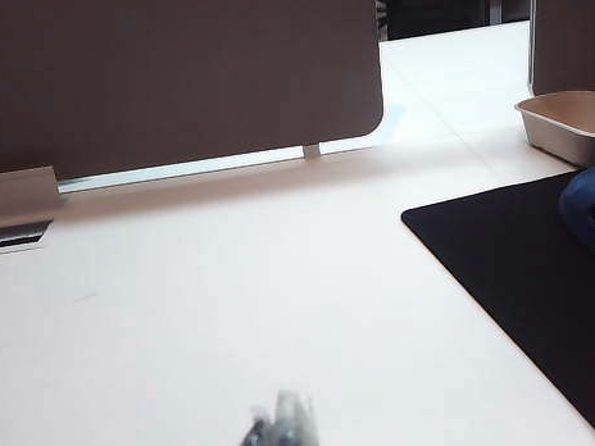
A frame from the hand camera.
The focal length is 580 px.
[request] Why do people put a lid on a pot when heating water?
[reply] It keeps the heat in, so the water boils faster.
[request] Find the depth of point (33, 230). Use inches.
[reply] 27.8 in.
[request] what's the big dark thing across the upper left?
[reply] A desk divider panel
[request] Does the black mat at (577, 306) fall at a range of less than 7.8 in from the camera?
[reply] No.
[request] Please tell me the depth of point (250, 418) as seen from the camera. Use inches.
[reply] 15.1 in.
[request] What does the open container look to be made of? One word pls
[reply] Cardboard
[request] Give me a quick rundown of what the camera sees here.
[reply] It's a mostly empty white desk with dark divider panels along the back. On the right there's a black mat with part of a blue object on it, and a light-coloured open container behind it. A blurry gripper tip pokes in at the bottom edge.
